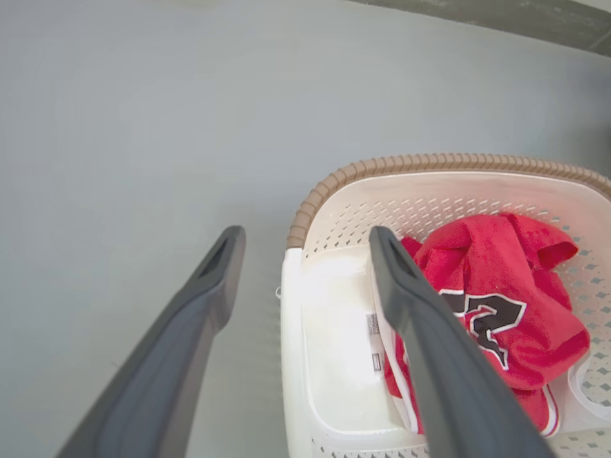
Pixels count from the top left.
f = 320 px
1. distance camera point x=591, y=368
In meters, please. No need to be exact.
Roughly 0.25 meters from the viewpoint.
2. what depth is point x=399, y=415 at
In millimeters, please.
Looks like 269 millimeters.
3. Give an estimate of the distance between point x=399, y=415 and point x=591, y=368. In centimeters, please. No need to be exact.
My estimate is 16 centimeters.
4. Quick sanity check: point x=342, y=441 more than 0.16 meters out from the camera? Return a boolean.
true
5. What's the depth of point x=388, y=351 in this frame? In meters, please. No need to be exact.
I'd estimate 0.27 meters.
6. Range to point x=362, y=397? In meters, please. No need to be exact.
Estimated at 0.27 meters.
